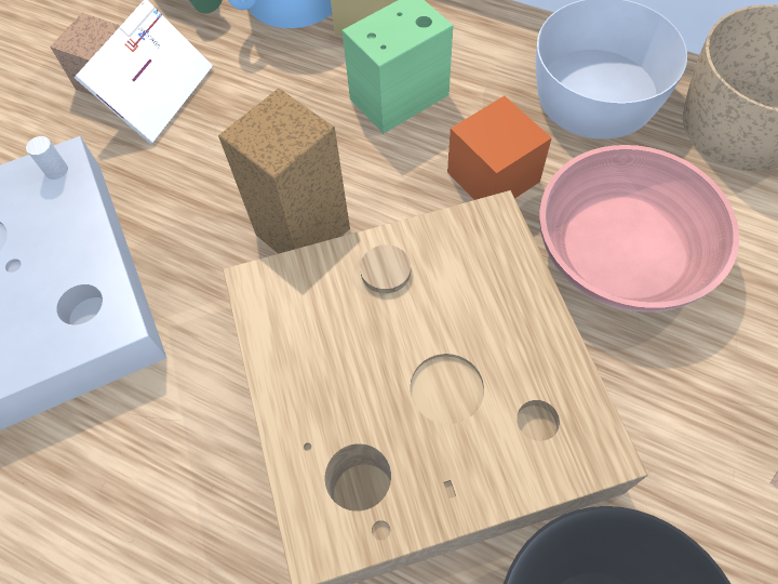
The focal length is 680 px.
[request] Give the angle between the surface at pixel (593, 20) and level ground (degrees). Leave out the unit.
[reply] 81
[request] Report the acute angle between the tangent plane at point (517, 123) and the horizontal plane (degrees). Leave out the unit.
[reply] 0
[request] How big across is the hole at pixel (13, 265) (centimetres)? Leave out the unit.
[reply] 1.1
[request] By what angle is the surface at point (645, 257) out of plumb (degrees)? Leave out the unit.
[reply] 90
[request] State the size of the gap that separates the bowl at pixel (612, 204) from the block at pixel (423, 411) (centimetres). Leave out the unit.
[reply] 1.2
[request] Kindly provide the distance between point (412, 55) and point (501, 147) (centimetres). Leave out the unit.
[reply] 10.4
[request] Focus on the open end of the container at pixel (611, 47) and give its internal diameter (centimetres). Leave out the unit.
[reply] 11.5
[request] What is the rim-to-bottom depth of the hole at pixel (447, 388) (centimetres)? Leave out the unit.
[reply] 0.4
